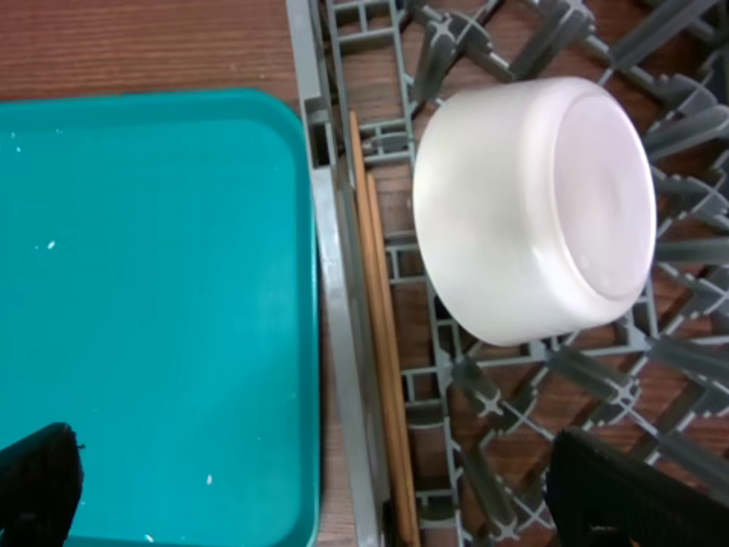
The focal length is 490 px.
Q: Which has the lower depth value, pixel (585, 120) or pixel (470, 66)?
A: Pixel (585, 120)
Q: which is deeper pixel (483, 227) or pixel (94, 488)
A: Pixel (94, 488)
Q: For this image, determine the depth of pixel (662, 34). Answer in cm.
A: 24.3 centimeters
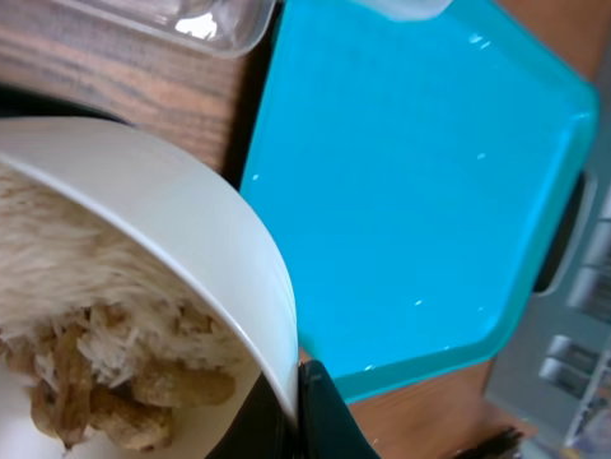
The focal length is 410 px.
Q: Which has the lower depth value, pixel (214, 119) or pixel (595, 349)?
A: Pixel (214, 119)
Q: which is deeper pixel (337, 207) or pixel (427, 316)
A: Pixel (427, 316)
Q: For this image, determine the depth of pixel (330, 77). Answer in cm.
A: 22.7 centimeters
